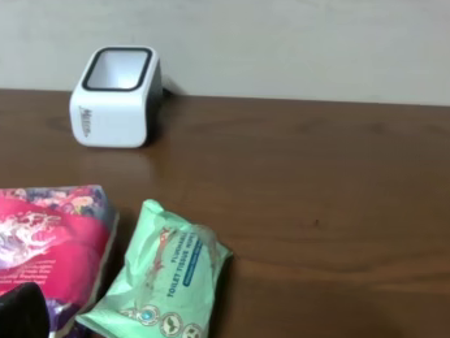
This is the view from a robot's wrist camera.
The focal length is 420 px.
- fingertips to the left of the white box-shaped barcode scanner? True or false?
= False.
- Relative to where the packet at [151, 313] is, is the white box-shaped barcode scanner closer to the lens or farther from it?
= farther
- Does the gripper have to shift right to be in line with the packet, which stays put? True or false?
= False.
